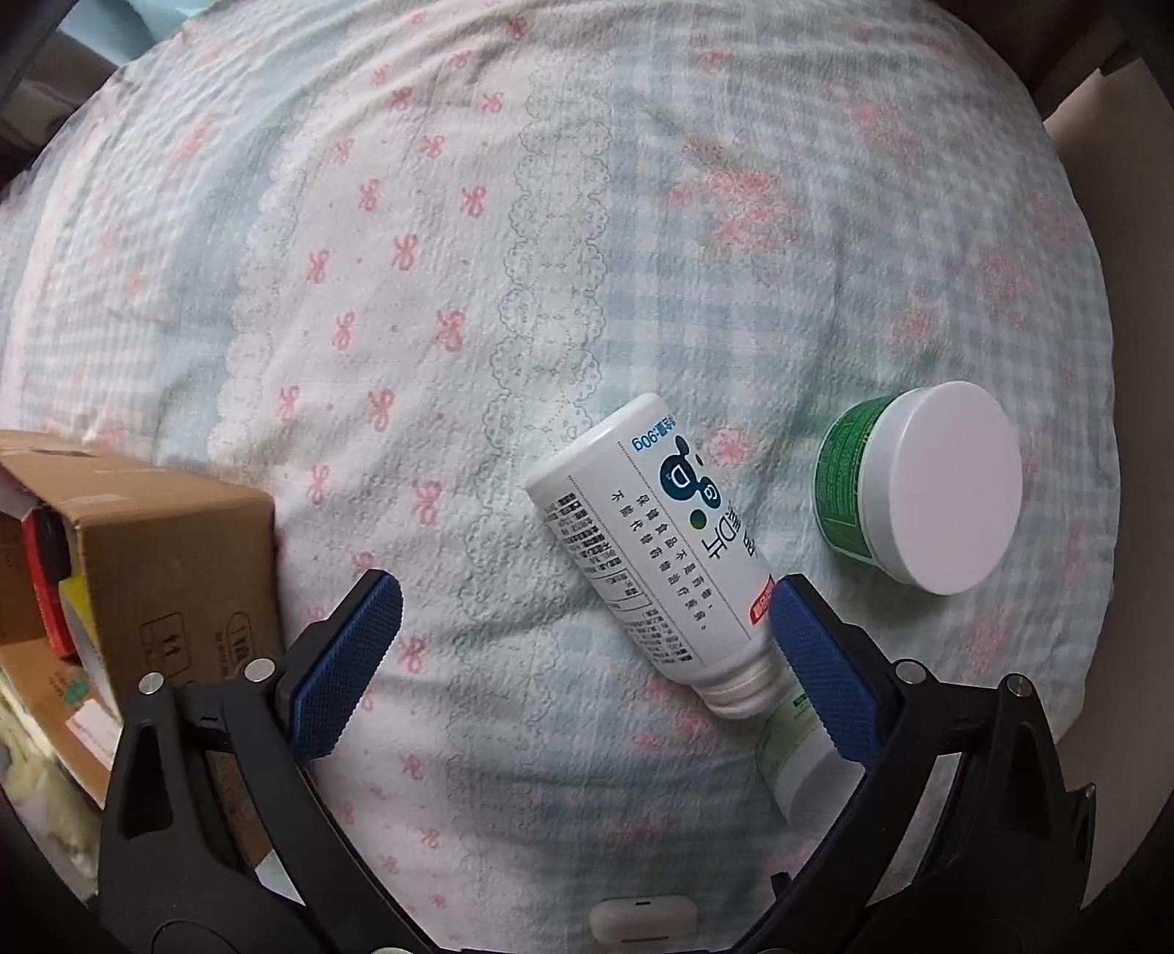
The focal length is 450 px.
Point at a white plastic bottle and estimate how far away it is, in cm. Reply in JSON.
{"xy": [651, 551], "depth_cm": 12.6}
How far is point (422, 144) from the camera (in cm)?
15.5
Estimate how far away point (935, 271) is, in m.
0.174
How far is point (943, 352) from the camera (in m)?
0.176
